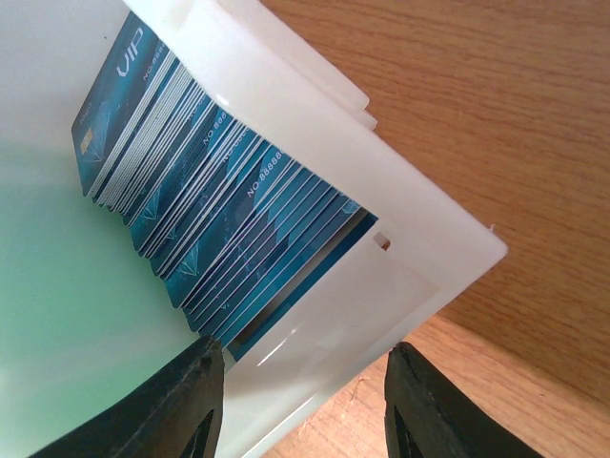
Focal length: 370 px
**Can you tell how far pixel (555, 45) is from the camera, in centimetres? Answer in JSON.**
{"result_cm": 9.3}

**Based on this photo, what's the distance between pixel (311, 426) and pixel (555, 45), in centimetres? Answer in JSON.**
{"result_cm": 13.8}

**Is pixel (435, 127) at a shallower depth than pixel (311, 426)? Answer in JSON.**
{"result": true}

